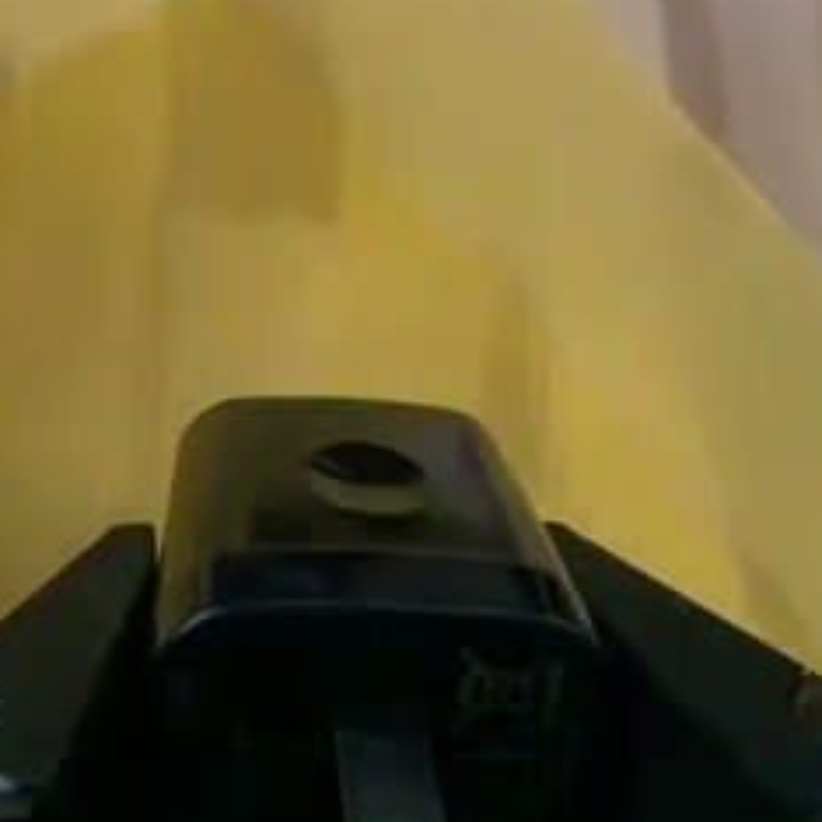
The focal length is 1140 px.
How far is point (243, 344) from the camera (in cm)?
24.3
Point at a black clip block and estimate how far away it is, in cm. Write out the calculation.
Position in the image: (362, 624)
Endpoints: (157, 688), (600, 717)
Span in the image = sqrt((600 - 157)^2 + (717 - 688)^2) = 444 px
Real span ≈ 3.0 cm
Distance = focal length * real span / span in the image = 1140 * 3.0 / 444 = 7.7 cm
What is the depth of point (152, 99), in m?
0.26
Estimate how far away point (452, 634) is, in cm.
7.6
